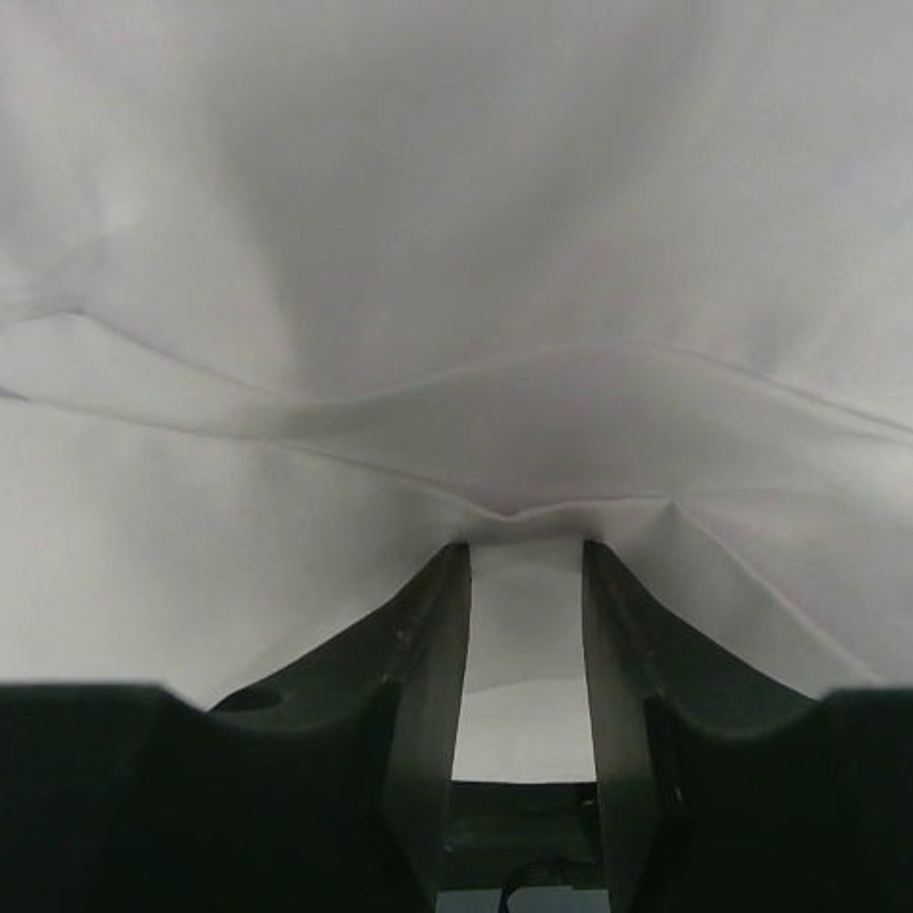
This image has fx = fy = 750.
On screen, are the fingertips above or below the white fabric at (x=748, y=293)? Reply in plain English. The fingertips appear below the white fabric at (x=748, y=293) in the image.
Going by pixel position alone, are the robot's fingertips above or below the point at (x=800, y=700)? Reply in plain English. The robot's fingertips appear above the point at (x=800, y=700) in the camera image.
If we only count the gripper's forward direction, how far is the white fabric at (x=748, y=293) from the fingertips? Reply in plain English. Looks like 1.0 centimeters.
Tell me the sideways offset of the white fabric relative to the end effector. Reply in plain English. Best guess: 3.4 centimeters to the right.
